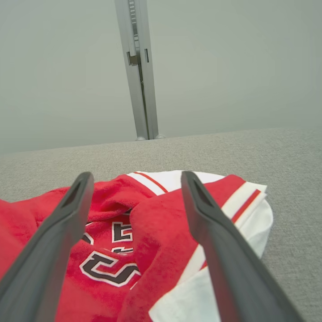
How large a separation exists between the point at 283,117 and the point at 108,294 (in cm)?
70.1

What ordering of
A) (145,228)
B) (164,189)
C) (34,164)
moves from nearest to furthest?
(145,228) < (164,189) < (34,164)

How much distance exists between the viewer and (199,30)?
577 millimetres

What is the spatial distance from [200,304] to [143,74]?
603 millimetres

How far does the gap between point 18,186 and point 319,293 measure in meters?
0.364

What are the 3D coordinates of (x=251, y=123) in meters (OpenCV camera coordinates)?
(0.269, -0.114, 0.707)

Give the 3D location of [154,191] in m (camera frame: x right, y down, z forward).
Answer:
(-0.006, 0.028, 0.200)

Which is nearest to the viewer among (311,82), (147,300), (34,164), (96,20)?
(147,300)

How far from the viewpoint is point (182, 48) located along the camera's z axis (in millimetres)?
597

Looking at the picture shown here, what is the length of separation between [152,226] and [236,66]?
587 mm

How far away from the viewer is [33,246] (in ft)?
0.206

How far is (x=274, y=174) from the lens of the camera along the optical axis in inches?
11.68

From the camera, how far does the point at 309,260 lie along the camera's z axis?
0.642 ft

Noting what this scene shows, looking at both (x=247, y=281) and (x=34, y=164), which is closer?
(x=247, y=281)

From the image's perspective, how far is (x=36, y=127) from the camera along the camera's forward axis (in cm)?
71.1

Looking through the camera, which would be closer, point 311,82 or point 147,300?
point 147,300

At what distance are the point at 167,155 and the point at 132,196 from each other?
17.0 centimetres

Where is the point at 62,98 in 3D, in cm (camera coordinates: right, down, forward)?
(-31.1, -19.7, 66.2)

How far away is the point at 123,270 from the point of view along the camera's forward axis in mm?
183

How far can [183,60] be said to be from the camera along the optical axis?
0.613 m

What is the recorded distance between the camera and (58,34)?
0.571m

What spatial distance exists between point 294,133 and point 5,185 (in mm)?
485

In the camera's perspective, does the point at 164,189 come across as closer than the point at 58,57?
Yes
